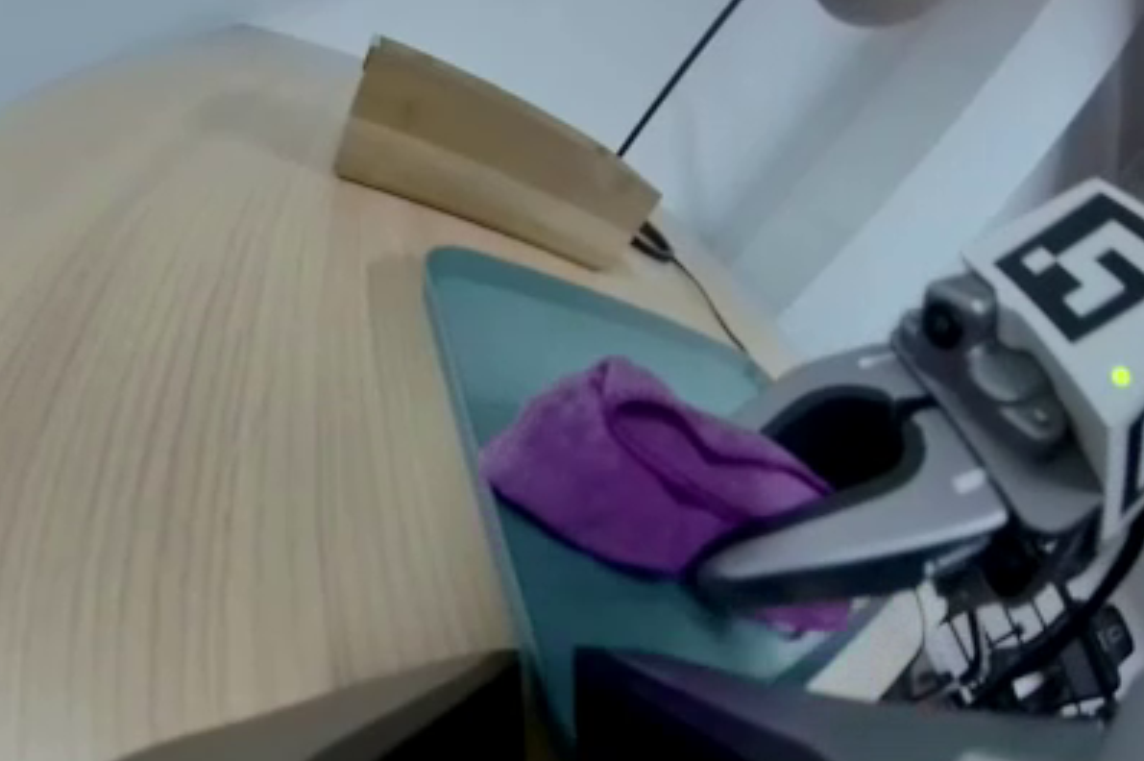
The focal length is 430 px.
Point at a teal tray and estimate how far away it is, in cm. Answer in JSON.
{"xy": [517, 332], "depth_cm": 21.6}
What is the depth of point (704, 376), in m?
0.305
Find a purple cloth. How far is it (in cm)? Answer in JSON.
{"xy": [606, 459], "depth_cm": 12.3}
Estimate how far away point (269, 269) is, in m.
0.158
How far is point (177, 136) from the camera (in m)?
0.187
